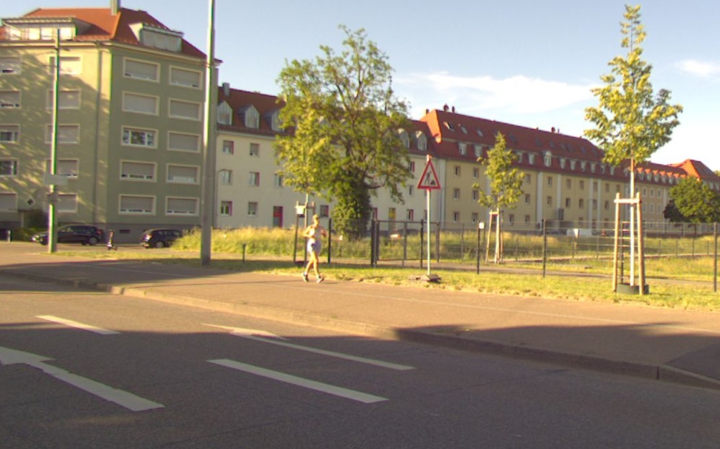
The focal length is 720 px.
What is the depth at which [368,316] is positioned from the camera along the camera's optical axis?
43.4ft

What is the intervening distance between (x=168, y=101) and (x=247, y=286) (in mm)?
51371

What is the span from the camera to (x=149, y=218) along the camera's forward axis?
222 ft

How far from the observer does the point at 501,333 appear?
35.7ft

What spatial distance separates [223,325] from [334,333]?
2.93 meters

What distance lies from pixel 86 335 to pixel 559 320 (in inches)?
301

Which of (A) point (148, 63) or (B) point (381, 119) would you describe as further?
(A) point (148, 63)

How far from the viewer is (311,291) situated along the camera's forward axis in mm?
18367

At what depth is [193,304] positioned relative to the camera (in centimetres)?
1635

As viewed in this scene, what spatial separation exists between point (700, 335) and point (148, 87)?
63172 millimetres

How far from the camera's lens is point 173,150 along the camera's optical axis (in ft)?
226

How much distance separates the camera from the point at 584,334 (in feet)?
34.0

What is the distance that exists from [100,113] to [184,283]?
4781 centimetres

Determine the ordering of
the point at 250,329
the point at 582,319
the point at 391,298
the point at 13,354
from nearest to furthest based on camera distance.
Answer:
1. the point at 13,354
2. the point at 582,319
3. the point at 250,329
4. the point at 391,298

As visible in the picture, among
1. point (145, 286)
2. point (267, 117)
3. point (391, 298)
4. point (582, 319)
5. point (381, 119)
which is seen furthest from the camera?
point (267, 117)

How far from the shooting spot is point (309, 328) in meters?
12.4

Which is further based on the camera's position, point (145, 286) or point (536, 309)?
point (145, 286)

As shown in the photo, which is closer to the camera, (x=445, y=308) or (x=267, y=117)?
(x=445, y=308)

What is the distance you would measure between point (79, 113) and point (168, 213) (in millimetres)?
11014

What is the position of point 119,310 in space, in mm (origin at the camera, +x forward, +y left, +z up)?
(16562, 5101, -1802)

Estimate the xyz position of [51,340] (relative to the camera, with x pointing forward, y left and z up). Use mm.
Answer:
(11756, 4574, -1693)

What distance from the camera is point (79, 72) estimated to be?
65.9 m

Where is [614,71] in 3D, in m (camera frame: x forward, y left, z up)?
(14.61, -5.43, 3.17)
